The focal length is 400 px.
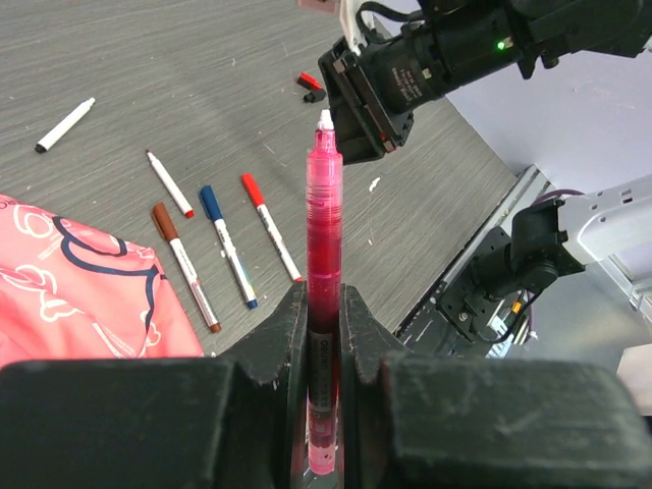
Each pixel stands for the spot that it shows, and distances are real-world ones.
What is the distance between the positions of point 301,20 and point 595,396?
69.4cm

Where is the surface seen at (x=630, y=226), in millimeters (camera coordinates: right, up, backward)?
(298, 19, -388)

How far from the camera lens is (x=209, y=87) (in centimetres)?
49.4

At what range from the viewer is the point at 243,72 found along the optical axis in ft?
1.729

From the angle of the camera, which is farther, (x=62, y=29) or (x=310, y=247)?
(x=62, y=29)

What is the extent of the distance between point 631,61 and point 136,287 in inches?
28.23

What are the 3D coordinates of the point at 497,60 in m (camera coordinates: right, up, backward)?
(0.123, 0.133, -0.283)

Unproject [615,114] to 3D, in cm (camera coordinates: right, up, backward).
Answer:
(45.7, 20.8, -62.3)

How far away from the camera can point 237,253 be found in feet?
1.394

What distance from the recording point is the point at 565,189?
73.6 centimetres

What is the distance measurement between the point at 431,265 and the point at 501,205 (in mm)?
210

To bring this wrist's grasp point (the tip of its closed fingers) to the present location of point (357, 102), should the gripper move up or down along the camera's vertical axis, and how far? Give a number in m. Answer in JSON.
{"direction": "up", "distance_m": 0.138}

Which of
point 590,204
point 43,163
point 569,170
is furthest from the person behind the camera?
point 569,170

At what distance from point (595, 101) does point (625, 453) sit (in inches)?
30.12

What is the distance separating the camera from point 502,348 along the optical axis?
531mm

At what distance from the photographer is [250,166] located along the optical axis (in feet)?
1.555

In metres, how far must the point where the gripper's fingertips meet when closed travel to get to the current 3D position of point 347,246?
0.343

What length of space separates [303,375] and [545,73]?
0.724 meters

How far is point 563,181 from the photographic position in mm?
730

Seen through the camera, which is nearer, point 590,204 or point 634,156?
point 590,204

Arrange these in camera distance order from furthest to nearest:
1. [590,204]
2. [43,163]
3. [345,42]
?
[590,204]
[43,163]
[345,42]

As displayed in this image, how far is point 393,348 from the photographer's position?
87 mm

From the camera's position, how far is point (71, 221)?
1.164 feet

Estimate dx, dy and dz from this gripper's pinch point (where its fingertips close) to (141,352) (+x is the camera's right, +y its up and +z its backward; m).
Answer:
(-0.145, -0.068, -0.166)

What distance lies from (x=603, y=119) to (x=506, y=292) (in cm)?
35.6

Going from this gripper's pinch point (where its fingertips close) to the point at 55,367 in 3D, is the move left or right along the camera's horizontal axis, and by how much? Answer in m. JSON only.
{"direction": "left", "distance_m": 0.022}
